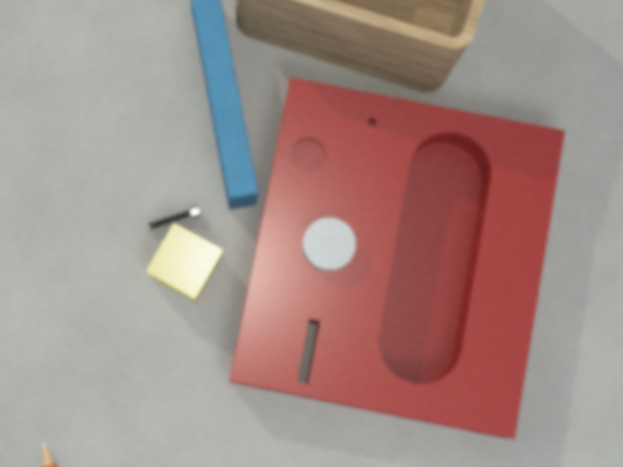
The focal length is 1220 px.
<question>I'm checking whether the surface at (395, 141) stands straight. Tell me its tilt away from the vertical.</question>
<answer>about 90°</answer>
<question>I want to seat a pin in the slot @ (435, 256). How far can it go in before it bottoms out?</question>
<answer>about 30 mm</answer>
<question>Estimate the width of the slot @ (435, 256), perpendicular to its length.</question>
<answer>about 51 mm</answer>
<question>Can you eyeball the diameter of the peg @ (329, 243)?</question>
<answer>about 32 mm</answer>
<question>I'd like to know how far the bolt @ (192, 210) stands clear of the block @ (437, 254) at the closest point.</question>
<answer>about 39 mm</answer>
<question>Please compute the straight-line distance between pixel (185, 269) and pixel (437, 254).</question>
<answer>about 165 mm</answer>
